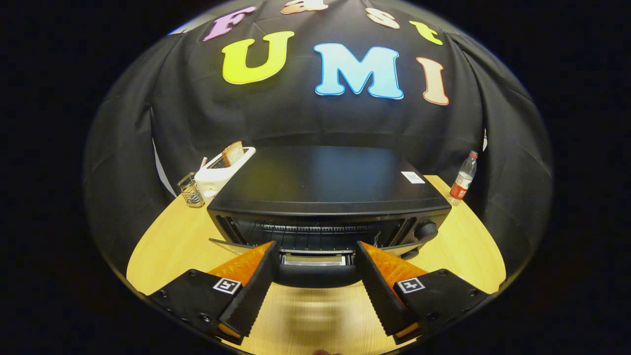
Between the surface at [262, 234] and the surface at [368, 189], the distance is 22.7 cm.
Measured from the camera, the surface at [433, 245] is 28.8 cm away.
The camera's distance to the toaster oven at [328, 197] comes out to 17.9 cm.
The image puts the surface at [368, 189] at a depth of 19.2 cm.
In this image, the depth of the surface at [217, 124] is roughly 50.3 cm.
From the surface at [298, 191] to the toaster oven at [328, 197] it is 3.8 cm.
The real-world distance between the surface at [360, 152] and the surface at [217, 124] is approximately 56.4 cm.
Between the surface at [294, 180] and the surface at [262, 234], the object deeper in the scene is the surface at [262, 234].
